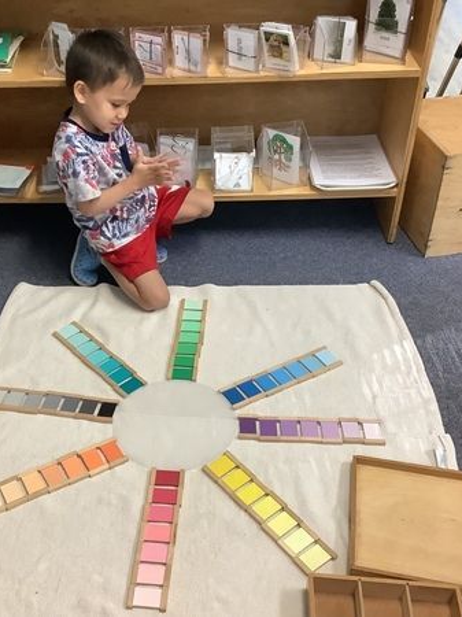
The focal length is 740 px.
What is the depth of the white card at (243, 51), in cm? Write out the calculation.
Endpoints: (241, 25), (241, 71)
Physical size ≈ 12.2 cm
Size in the image = 71 - 25 = 46 px
Distance = focal length × physical size / size in the image = 740 × 12.2 / 46 = 196.3 cm
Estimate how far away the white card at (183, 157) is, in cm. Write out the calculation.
Endpoints: (177, 132), (177, 185)
Physical size ≈ 15.8 cm
Size in the image = 185 - 132 = 53 px
Distance = focal length × physical size / size in the image = 740 × 15.8 / 53 = 220.6 cm
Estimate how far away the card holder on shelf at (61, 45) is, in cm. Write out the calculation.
Endpoints: (65, 23), (45, 73)
Physical size ≈ 14.7 cm
Size in the image = √((65 - 45)² + (73 - 23)²) = 54 px
Distance = focal length × physical size / size in the image = 740 × 14.7 / 54 = 201.4 cm
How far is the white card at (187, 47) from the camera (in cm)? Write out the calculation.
Endpoints: (189, 30), (189, 73)
Physical size ≈ 11.6 cm
Size in the image = 73 - 30 = 43 px
Distance = focal length × physical size / size in the image = 740 × 11.6 / 43 = 199.6 cm
